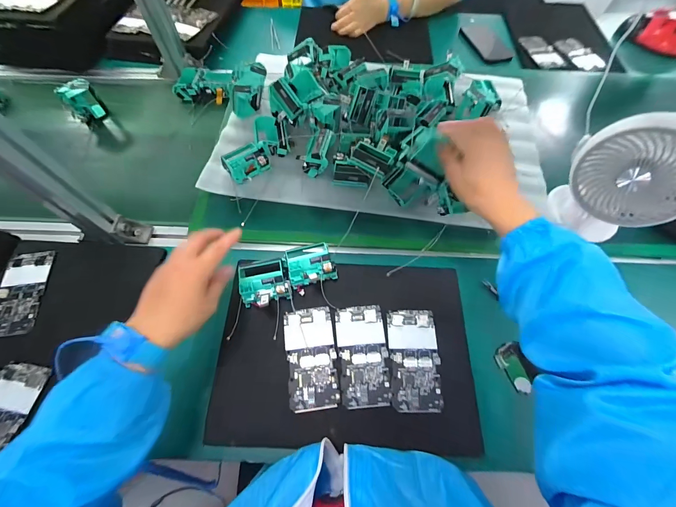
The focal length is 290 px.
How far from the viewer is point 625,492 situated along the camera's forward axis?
19.7cm

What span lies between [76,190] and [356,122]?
0.459 metres

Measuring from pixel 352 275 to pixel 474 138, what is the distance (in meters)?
0.270

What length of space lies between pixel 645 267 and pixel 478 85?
1.766ft

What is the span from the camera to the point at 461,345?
1.392 ft

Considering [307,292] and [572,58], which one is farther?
[572,58]

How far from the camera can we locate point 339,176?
507 mm

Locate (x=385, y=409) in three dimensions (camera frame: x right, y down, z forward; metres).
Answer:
(0.060, 0.198, 0.375)

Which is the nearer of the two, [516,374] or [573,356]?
[573,356]

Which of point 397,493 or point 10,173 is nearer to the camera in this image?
point 397,493

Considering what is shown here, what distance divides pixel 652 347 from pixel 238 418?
0.428 m

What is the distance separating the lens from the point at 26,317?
425mm

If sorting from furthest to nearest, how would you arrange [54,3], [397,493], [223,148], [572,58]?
[572,58] → [54,3] → [223,148] → [397,493]

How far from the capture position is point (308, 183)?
0.537 meters

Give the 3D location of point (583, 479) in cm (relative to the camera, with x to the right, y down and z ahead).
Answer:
(18.2, 16.8, 21.8)

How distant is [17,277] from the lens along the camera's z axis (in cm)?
45.4

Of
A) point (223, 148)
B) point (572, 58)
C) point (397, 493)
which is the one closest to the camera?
point (397, 493)

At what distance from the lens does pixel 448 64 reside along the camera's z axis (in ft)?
1.978

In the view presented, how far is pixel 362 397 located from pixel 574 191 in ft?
1.413

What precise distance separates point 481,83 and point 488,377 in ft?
1.869

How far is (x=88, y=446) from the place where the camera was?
0.797 ft

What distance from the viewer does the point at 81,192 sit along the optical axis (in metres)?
0.425

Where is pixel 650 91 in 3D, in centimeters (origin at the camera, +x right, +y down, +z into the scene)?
(87.6, -45.5, 82.5)
